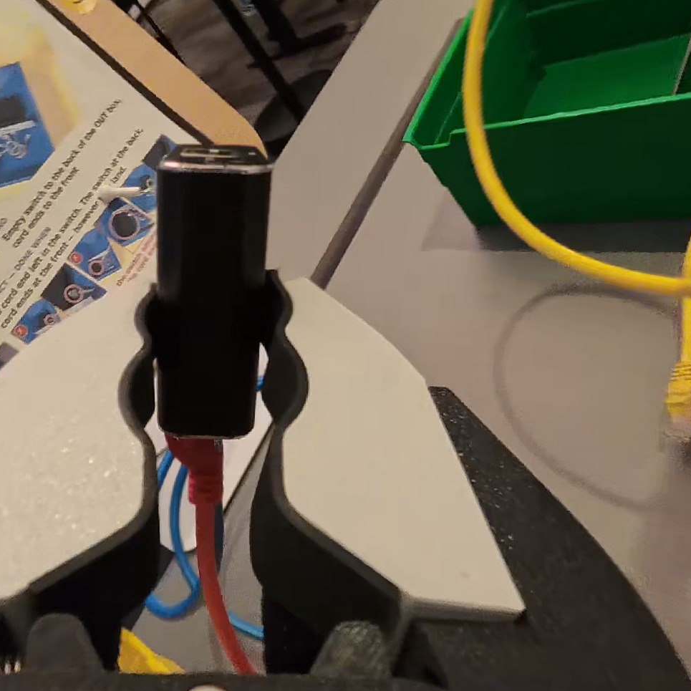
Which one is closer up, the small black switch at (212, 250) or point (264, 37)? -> The small black switch at (212, 250) is the nearer one.
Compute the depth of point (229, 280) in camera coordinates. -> Around 109 millimetres.
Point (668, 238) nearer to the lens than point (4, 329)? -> no
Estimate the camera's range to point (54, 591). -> Somewhere near 60 millimetres.
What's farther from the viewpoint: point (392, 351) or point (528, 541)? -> Point (392, 351) is further away.
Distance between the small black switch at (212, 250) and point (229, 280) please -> They're about 7 millimetres apart.
